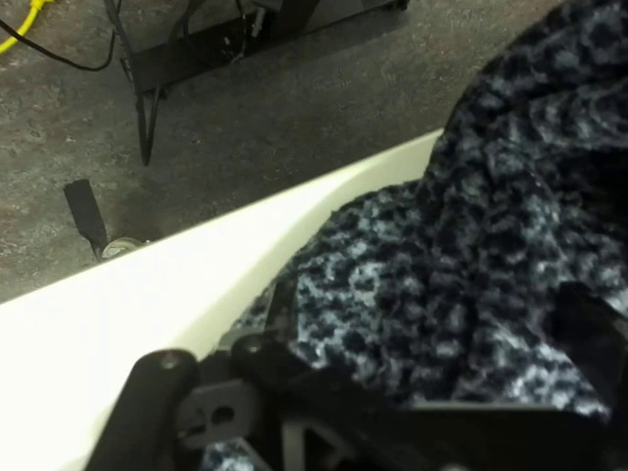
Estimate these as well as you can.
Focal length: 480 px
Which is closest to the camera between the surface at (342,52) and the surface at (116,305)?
surface at (116,305)
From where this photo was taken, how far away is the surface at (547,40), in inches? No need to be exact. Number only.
6
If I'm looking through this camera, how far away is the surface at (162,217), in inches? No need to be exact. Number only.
39
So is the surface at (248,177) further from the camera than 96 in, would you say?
No.
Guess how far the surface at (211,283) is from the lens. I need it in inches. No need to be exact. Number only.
9
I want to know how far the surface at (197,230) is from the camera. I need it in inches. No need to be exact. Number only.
9
